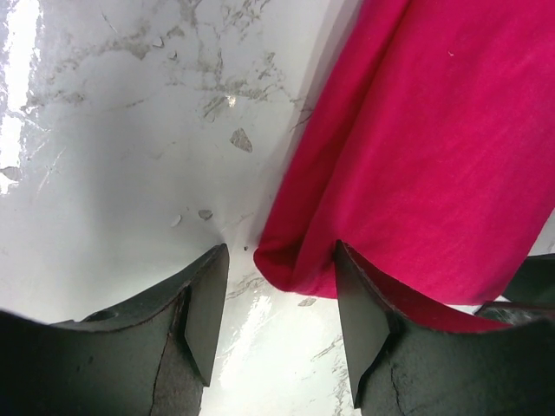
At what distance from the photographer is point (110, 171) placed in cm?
11.7

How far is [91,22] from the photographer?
0.314 feet

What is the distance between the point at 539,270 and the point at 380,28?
207 mm

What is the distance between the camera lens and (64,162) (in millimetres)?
110

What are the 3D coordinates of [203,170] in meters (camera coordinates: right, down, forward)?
(-0.030, -0.015, 0.130)

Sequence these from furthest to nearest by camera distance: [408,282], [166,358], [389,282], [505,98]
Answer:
[408,282] > [505,98] > [389,282] > [166,358]

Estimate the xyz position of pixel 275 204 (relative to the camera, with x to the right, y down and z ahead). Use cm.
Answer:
(-0.3, -0.2, 14.8)

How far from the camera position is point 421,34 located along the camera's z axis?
0.398ft

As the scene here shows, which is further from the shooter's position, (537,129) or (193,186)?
(537,129)

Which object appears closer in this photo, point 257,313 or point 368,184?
point 368,184

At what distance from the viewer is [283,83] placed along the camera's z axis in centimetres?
12.7

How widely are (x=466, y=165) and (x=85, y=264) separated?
167 millimetres

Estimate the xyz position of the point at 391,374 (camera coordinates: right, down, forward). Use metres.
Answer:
(0.023, 0.034, 0.070)

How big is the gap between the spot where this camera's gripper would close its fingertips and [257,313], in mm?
49

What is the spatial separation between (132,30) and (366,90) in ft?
0.268

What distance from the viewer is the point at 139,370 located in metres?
0.061

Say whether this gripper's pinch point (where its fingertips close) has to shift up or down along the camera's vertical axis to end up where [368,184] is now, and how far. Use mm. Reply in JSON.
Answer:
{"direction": "up", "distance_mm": 29}

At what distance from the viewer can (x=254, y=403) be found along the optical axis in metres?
0.220

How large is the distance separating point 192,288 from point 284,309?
0.338 feet

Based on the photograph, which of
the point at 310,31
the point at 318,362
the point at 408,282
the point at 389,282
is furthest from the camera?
the point at 318,362

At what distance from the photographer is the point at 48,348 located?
0.139ft

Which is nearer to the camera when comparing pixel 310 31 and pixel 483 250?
pixel 310 31

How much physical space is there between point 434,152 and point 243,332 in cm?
13.1

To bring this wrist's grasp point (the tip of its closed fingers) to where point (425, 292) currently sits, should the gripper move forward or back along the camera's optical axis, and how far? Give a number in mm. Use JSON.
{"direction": "forward", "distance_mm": 36}

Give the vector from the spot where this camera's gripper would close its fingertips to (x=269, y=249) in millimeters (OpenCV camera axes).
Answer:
(-4, -1, 3)

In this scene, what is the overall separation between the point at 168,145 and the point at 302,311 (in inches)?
4.79

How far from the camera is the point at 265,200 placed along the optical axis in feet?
0.487
